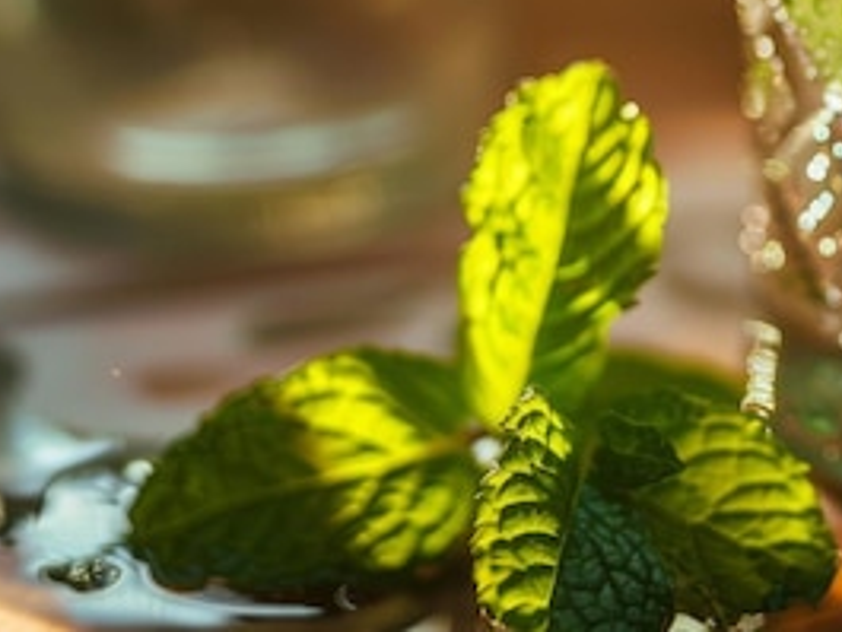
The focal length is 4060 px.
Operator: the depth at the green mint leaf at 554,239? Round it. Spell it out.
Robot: Nineteen inches
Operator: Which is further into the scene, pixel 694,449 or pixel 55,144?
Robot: Pixel 55,144
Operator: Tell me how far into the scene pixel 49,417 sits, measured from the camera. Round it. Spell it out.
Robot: Twenty-one inches
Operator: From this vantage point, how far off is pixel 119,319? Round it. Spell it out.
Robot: Twenty-two inches
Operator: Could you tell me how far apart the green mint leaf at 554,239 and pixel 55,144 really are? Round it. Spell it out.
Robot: Six inches
